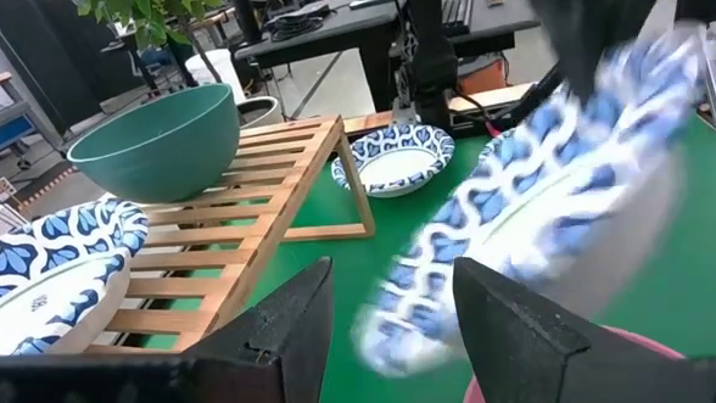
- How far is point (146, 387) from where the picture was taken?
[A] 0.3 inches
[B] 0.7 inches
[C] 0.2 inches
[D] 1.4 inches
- [D] 1.4 inches
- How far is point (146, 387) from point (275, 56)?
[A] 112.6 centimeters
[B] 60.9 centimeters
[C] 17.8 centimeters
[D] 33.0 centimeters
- [A] 112.6 centimeters
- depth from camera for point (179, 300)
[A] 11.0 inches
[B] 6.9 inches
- [A] 11.0 inches
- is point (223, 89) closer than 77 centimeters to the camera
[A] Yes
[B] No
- [A] Yes
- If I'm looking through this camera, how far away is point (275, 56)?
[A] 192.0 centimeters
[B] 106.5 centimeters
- [B] 106.5 centimeters
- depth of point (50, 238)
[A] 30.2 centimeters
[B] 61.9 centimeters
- [A] 30.2 centimeters
